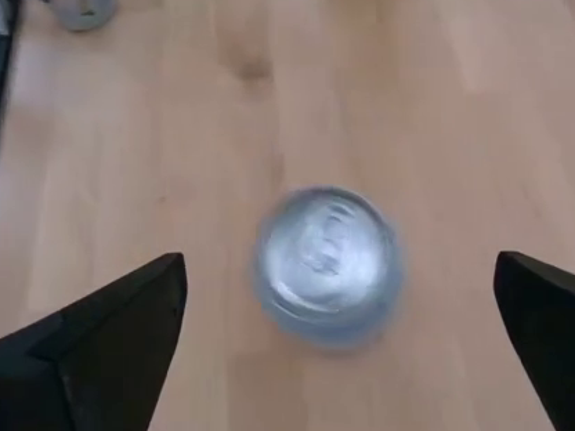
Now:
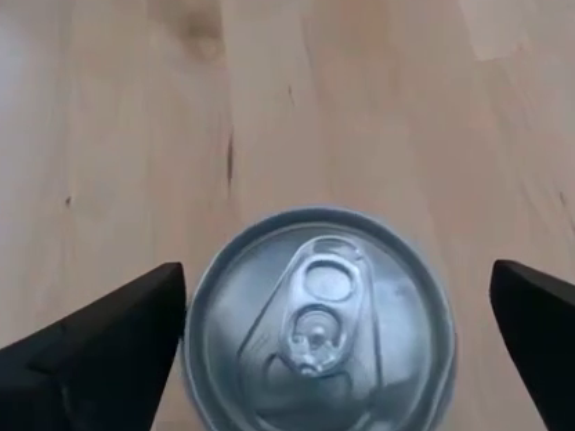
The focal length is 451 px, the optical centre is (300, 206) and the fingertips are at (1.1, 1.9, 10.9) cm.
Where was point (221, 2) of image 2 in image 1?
[271, 51]
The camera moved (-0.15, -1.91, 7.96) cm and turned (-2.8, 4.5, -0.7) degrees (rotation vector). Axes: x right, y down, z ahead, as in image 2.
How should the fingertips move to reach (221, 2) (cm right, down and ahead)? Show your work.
Same point in image 1: (271, 51)
Lens distortion: small
Without the rotation = (271, 51) rotated by (2.8, -4.5, 0.7) degrees = (236, 24)
Shift in y = 24 - 2 = 22 px
Pixels from centre = 24 - 206 = -182 px
Depth = (focal length × move down - pixels from centre × move ahead) / shift = (451 × (-1.91) - (-182) × 7.96) / 22 = (-861.41 - (-1448.72)) / 22 = 587.31 / 22 = 26.7 cm
Right of the camera = (x - centre x) × depth / focal length = (221 - 300) × 26.7 / 451 = -4.7 cm
Down from the camera = (y - centre y) × depth / focal length = (2 - 206) × 26.7 / 451 = -12.1 cm
Offset = (right, down, depth) - fingertips = (-4.7, -12.1, 26.7) - (1.1, 1.9, 10.9) = (-5.8, -14.0, 15.8) cm
Is that point where the fingertips would close? no
